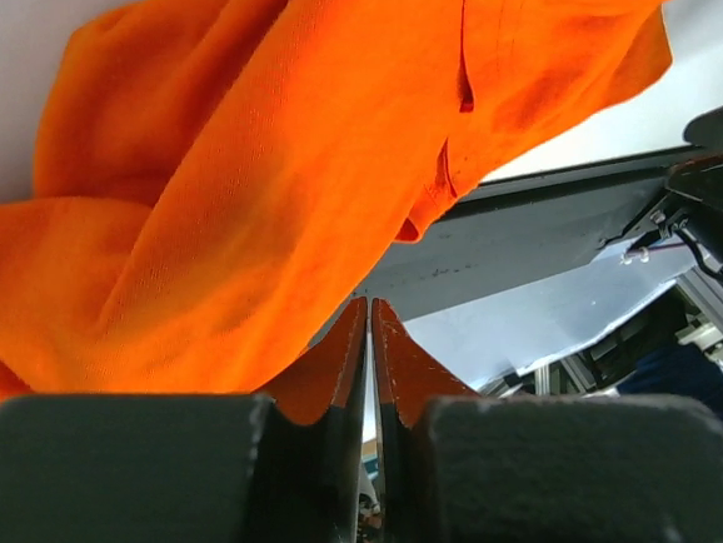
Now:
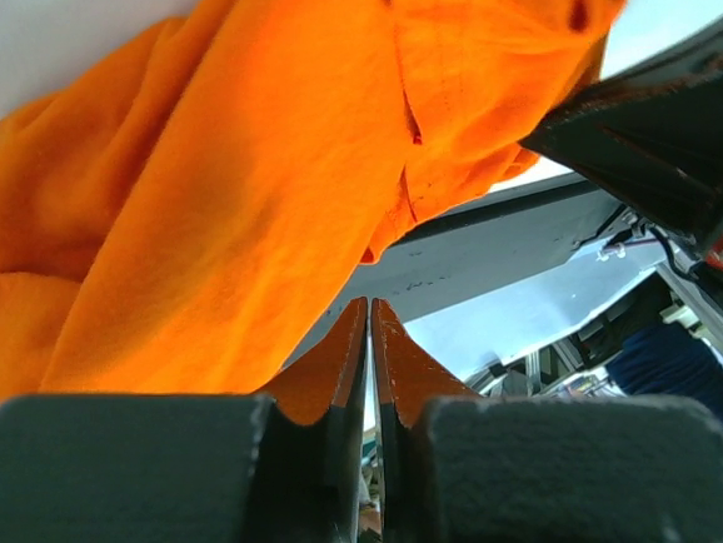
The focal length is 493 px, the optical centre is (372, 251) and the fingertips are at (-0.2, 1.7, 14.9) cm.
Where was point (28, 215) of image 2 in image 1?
[94, 131]
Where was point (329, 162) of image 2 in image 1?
[381, 119]
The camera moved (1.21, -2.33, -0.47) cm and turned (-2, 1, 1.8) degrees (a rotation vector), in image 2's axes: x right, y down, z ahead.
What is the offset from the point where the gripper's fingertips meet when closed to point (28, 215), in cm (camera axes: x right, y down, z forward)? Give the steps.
Same point in image 1: (94, 131)
Lens distortion: small
With the camera's turn undone = (94, 131) rotated by (2, -1, -1.8) degrees = (76, 120)
Parallax in y = 120 − 215 = -95 px
Pixels from centre = 120 − 251 = -131 px
Depth = (focal length × move down − pixels from centre × move ahead) ÷ parallax = (493 × (-2.33) − (-131) × (-0.47)) ÷ (-95) = (-1148.69 − 61.57) ÷ (-95) = -1210.26 ÷ (-95) = 12.7 cm
Right of the camera = (x − centre x) × depth ÷ focal length = (28 − 372) × 12.7 ÷ 493 = -8.9 cm
Down from the camera = (y − centre y) × depth ÷ focal length = (215 − 251) × 12.7 ÷ 493 = -0.9 cm
From the fingertips = (right, down, depth) − fingertips = (-8.9, -0.9, 12.7) − (-0.2, 1.7, 14.9) = (-8.7, -2.6, -2.2) cm
Between the fingers? no
